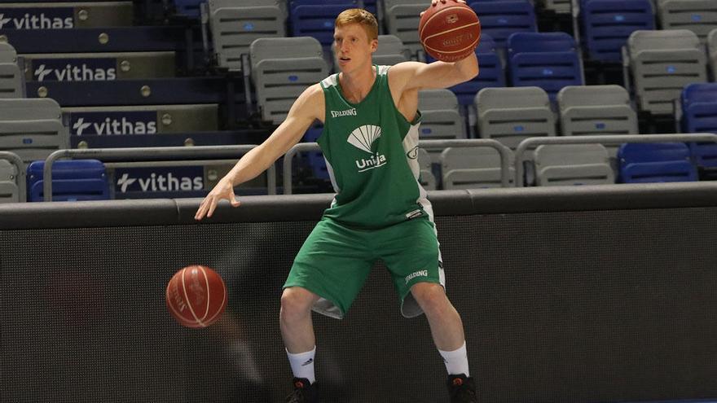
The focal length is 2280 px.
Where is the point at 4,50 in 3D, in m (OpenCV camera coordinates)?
(-3.02, -1.29, 19.45)

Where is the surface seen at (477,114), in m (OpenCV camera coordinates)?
(1.05, -0.78, 20.30)

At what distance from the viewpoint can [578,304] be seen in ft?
39.7

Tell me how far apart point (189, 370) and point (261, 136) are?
885 cm

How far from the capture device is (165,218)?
11.2 metres

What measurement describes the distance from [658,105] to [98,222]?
39.5 feet

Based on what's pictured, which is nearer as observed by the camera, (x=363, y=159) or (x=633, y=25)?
(x=363, y=159)

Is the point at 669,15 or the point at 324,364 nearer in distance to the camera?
the point at 324,364

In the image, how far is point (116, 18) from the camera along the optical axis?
23000mm

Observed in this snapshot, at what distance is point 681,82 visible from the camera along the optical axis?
73.5ft

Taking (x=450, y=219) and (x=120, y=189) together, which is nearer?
(x=450, y=219)

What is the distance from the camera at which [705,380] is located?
1238 centimetres

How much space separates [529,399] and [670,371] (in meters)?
0.84

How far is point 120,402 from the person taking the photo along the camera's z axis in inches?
441

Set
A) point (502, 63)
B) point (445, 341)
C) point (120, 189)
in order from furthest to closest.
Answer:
point (502, 63) → point (120, 189) → point (445, 341)

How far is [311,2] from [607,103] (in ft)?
11.6

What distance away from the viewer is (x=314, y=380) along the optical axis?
1112cm

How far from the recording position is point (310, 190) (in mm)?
19234

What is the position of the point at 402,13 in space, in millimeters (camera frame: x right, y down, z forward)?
(433, -1871, 22672)

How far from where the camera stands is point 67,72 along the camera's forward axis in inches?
851

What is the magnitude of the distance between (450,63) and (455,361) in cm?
142

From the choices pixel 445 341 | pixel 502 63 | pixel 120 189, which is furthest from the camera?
pixel 502 63

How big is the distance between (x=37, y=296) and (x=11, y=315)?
0.16m
